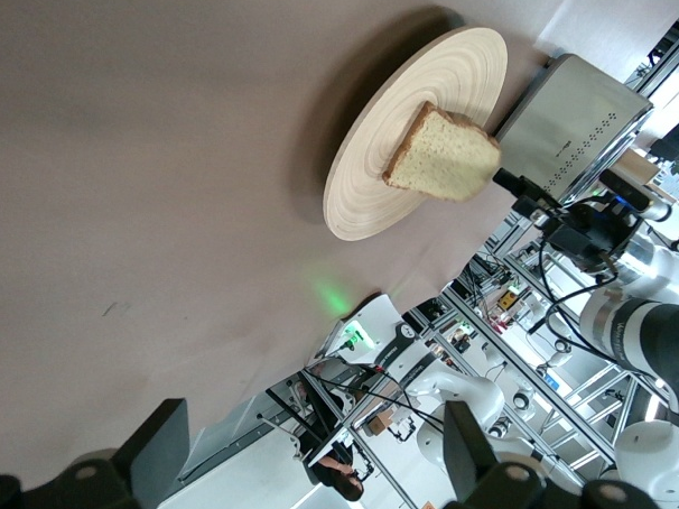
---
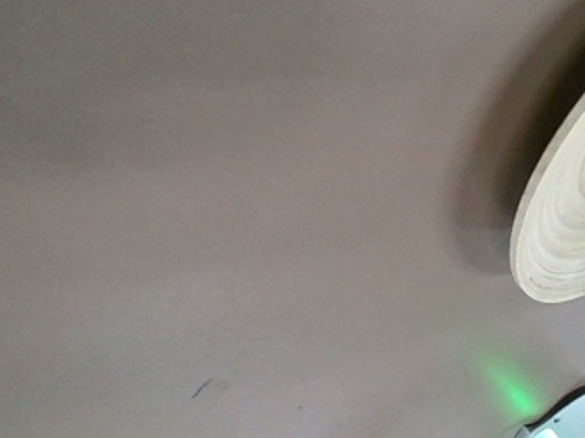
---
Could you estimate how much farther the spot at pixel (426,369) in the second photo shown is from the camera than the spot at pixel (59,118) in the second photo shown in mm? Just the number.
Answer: 341
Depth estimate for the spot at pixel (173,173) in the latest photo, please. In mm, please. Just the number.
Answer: 333
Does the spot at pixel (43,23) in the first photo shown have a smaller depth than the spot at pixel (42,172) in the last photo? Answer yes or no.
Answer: yes
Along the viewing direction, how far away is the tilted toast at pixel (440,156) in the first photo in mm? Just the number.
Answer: 604
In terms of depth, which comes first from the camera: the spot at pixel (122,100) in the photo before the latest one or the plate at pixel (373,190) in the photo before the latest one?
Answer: spot at pixel (122,100) in the photo before the latest one
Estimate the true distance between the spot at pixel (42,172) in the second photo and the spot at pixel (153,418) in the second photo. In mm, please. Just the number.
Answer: 223
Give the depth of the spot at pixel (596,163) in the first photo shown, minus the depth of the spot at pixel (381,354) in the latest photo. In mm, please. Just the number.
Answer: 152
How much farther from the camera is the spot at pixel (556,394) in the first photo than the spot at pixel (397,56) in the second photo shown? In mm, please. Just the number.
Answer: 1153
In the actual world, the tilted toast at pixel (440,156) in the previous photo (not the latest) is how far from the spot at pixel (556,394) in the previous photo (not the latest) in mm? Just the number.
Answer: 1263
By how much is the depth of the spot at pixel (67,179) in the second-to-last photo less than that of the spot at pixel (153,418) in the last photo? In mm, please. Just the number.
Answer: 155
